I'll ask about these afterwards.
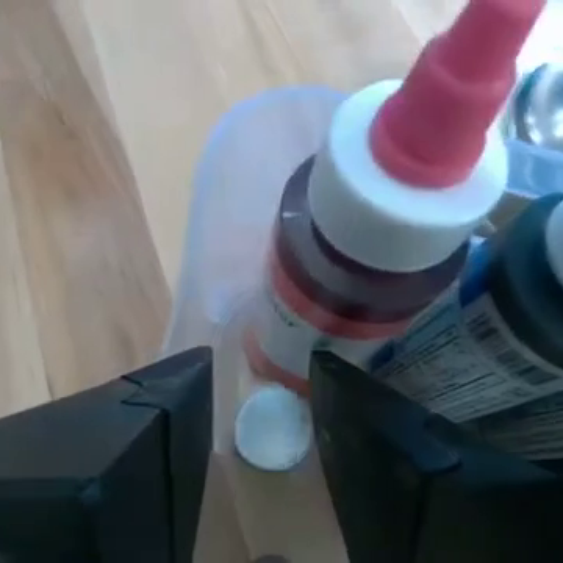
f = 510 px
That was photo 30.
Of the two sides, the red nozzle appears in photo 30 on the right.
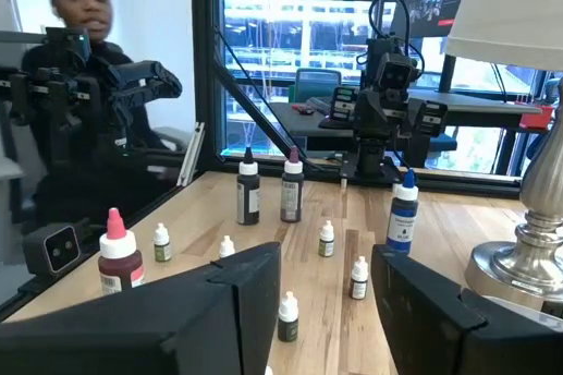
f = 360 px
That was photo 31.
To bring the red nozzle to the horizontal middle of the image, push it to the right.
